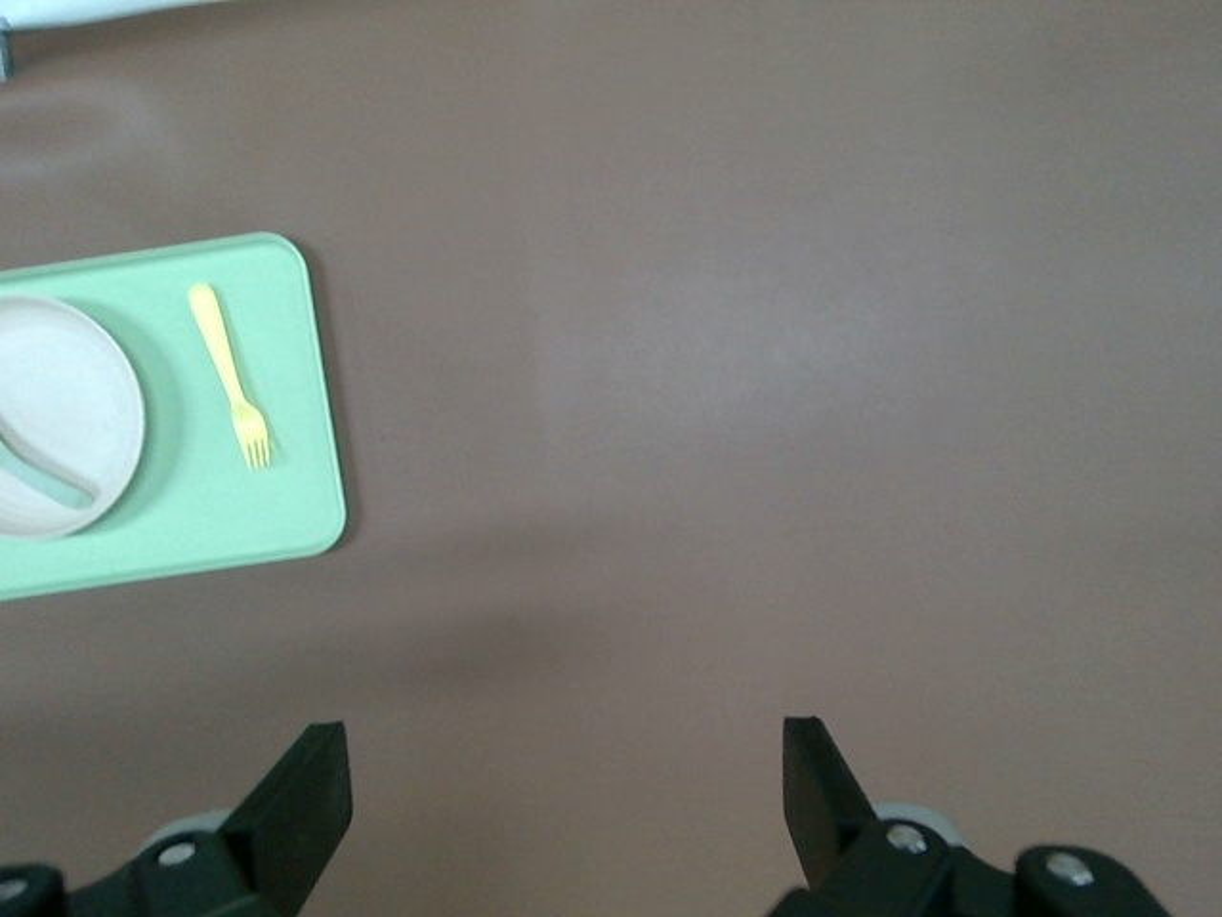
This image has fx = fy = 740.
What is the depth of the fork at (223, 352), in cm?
60.7
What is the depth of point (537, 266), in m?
0.603
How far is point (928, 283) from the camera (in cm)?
59.9
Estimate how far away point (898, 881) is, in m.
0.094
